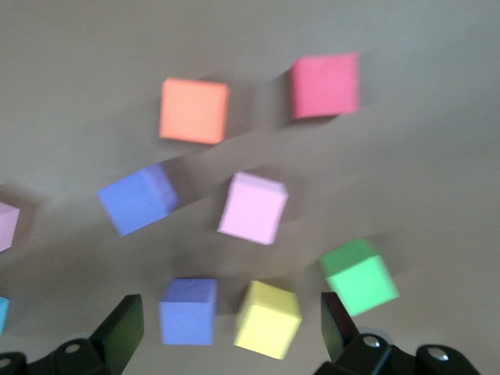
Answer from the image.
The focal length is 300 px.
In the wrist camera image, the vertical offset of the yellow cube at pixel (268, 319) from the gripper's pointing line is 12.4 cm down.
For the fingertips to be even with the green cube at pixel (356, 273), the arm must advance 18.2 cm.
For the fingertips to be even with the purple block at pixel (255, 202), the arm must advance 17.4 cm.
The side-to-side move that centers the gripper on the purple block at pixel (255, 202) is 1.7 cm right.
In the wrist view, the vertical jog that puts the tool tip in line with the purple block at pixel (255, 202) is 2.4 cm up.
